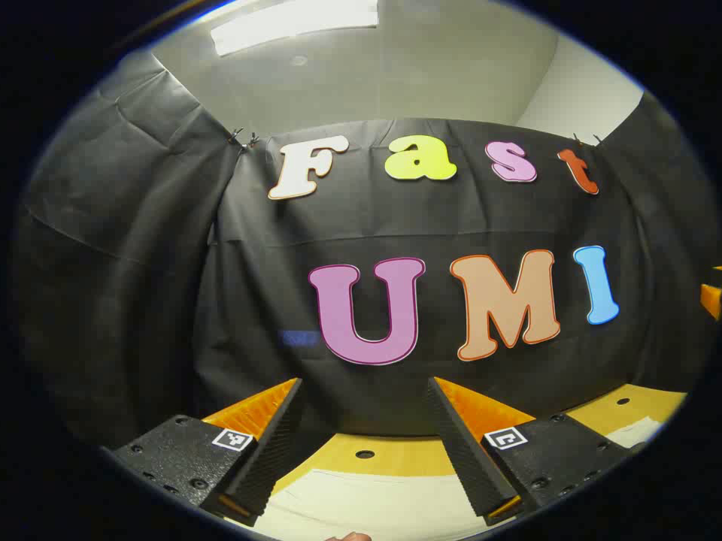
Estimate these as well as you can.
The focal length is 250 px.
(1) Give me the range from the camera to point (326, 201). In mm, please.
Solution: 686 millimeters
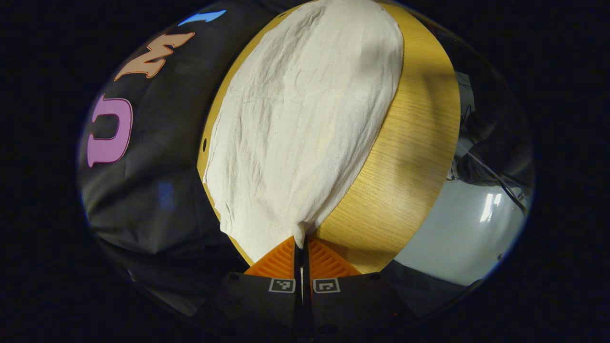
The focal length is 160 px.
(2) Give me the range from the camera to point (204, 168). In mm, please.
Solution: 497 millimeters
